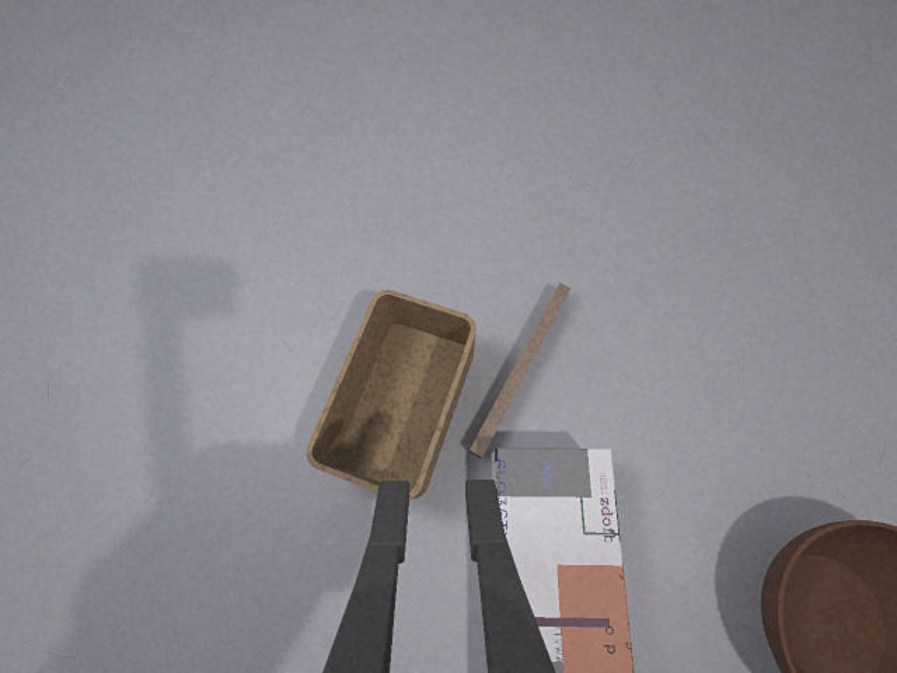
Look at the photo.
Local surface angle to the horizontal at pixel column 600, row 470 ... 0°
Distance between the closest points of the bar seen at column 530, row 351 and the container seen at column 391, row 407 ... 0.7 in
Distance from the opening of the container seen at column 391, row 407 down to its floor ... 2.1 in
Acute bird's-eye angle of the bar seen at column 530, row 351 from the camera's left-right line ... 60°
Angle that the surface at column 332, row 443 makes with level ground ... 90°
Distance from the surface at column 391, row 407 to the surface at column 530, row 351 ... 4.0 in
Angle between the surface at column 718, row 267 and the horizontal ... 0°
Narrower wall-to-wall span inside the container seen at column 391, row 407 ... 2.4 in
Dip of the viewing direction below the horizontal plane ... 71°
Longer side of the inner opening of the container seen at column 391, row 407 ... 4.2 in
